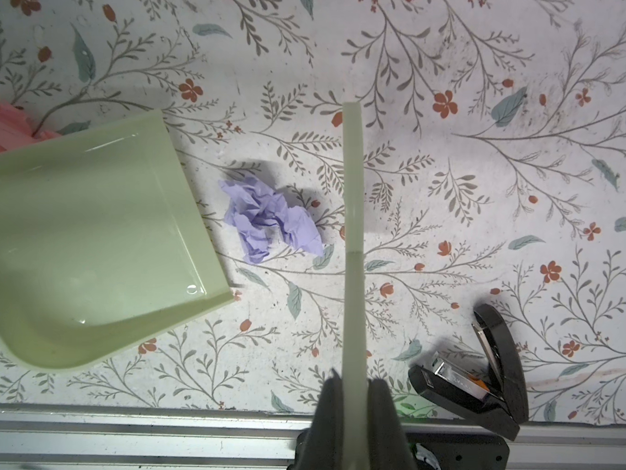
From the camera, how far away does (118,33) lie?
8.55 inches

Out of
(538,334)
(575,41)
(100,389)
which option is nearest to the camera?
(575,41)

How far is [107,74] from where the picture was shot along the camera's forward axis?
22.4 centimetres

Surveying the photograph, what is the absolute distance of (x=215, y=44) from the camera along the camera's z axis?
21.5 centimetres

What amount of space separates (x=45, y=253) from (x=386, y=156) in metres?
0.230

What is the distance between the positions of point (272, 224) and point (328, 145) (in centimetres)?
6.9

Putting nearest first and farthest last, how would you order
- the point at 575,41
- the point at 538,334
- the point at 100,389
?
the point at 575,41, the point at 538,334, the point at 100,389

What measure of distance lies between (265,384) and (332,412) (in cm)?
21.7

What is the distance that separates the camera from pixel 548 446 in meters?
0.279

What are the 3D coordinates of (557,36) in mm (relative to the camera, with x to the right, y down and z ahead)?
(179, -136, 196)

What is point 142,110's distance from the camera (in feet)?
0.748

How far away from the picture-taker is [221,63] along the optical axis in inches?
8.55

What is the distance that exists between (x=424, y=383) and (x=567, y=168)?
0.199 meters

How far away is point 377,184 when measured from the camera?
0.230 m

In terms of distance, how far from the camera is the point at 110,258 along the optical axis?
23.0cm

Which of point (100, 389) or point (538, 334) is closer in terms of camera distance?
point (538, 334)

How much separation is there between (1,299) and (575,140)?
402 millimetres

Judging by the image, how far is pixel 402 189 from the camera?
0.230 m

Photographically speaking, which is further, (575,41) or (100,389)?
(100,389)

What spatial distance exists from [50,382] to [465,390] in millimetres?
337

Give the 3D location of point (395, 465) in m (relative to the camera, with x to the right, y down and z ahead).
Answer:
(0.017, 0.044, 0.062)

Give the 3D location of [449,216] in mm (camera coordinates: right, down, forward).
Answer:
(110, -14, 232)

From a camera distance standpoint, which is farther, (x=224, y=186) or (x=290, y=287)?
(x=290, y=287)
